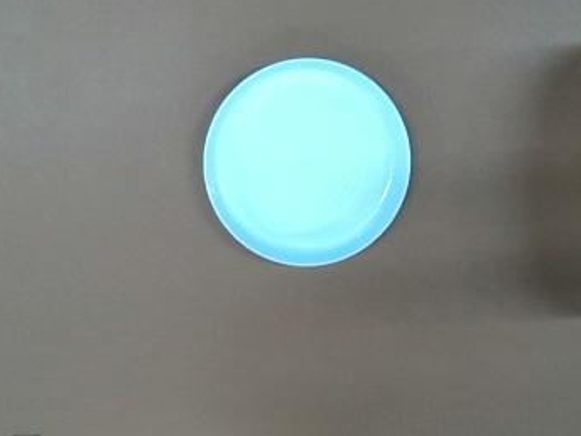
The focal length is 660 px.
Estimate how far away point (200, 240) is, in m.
0.615
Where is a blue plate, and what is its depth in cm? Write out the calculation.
Pixel: (304, 161)
Edge pixels: (307, 59), (307, 266)
Apparent span = 266 − 59 = 207 px
Actual span ≈ 18.5 cm
Depth = focal length × actual span / apparent span = 660 × 18.5 / 207 = 59.0 cm
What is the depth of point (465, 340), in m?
0.638
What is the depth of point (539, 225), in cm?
62.0
